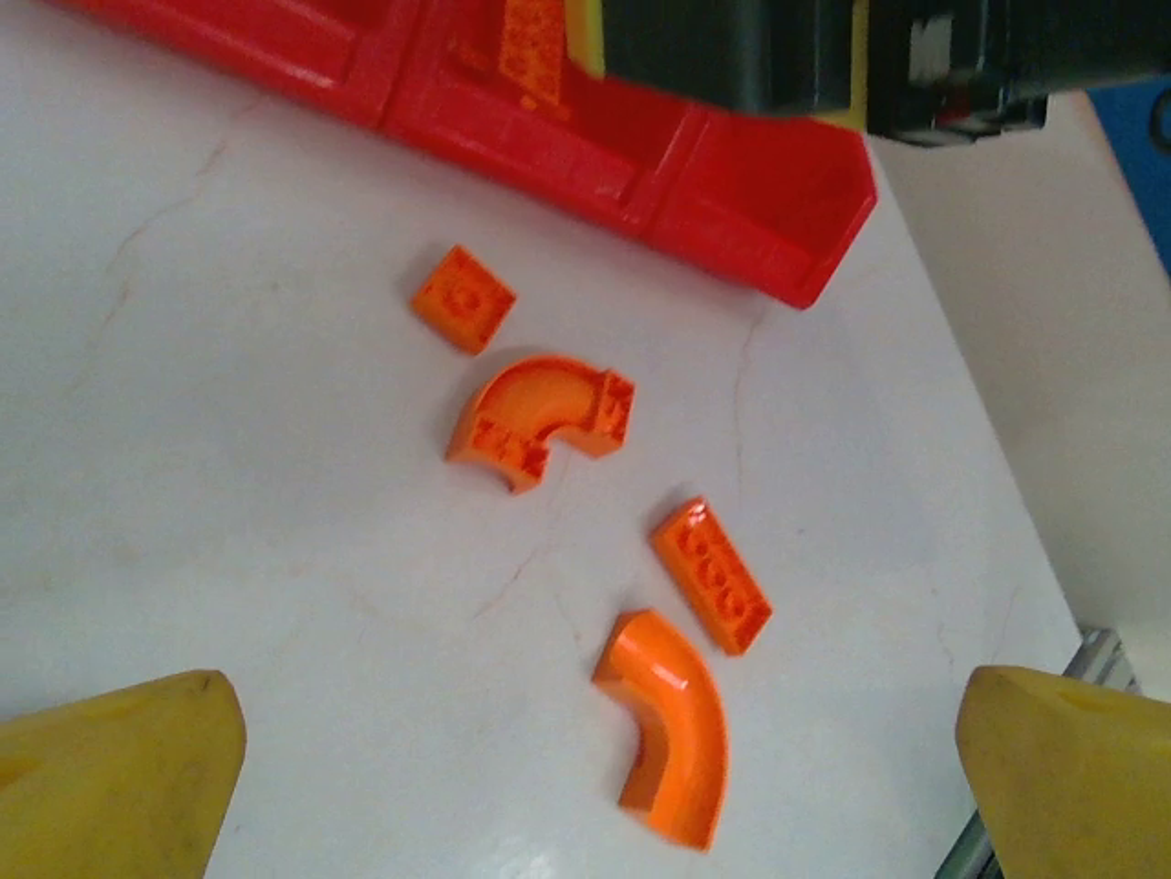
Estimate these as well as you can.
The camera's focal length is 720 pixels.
To line the orange brick at x=461, y=301 up vertically with the orange arch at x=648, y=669 in the picture, must the orange brick at x=461, y=301 slide to the right?
Answer: yes
In a Cartesian frame with y pointing up over the image, would subtracting the y of the orange brick at x=461, y=301 from the y of the orange arch give a positive or negative number?
Answer: negative
Which direction, left or right, would the orange brick at x=461, y=301 need to go to end up on the other side of the orange arch as seen by the camera?
Answer: right
